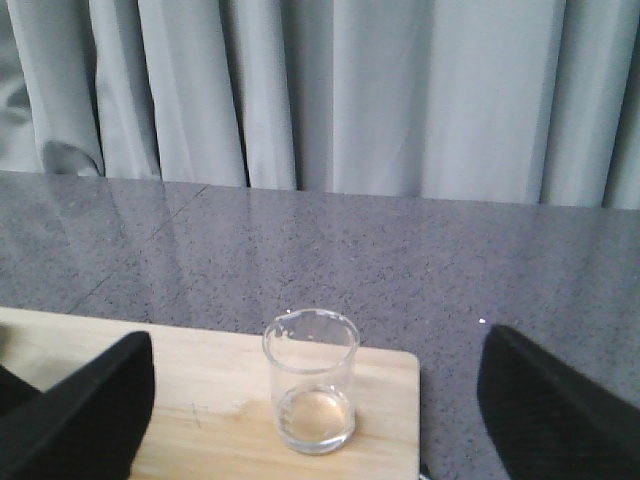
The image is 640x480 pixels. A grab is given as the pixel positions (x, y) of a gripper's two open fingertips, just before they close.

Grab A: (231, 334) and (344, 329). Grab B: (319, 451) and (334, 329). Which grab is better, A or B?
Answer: B

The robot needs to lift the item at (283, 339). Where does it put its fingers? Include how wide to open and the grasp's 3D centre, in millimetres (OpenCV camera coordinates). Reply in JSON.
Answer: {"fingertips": [[243, 383], [378, 378]], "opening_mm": 71, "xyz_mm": [-7, 80, 259]}

